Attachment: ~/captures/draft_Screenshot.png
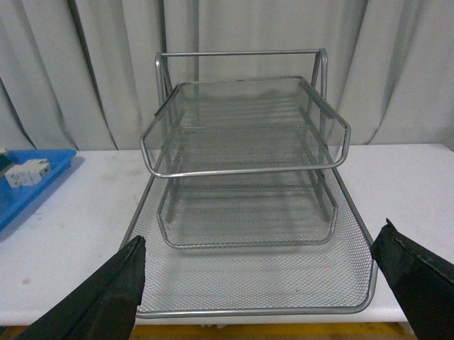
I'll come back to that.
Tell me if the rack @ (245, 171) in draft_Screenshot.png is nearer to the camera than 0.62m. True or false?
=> True
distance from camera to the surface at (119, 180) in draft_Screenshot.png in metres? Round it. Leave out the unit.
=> 0.62
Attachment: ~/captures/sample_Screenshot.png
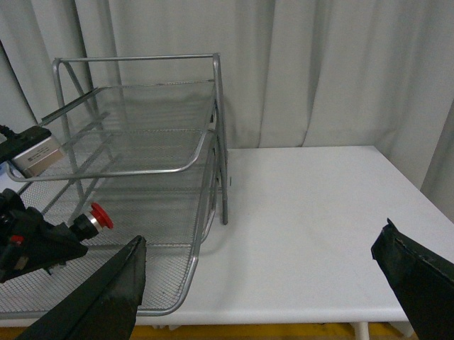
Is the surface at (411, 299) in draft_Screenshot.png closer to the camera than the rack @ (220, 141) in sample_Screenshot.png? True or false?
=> True
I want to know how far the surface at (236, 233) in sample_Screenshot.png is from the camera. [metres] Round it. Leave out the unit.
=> 0.47
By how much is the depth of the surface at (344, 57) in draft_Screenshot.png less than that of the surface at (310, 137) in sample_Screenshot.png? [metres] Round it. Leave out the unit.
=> 0.11
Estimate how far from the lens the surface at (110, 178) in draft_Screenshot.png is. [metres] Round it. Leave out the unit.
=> 0.63
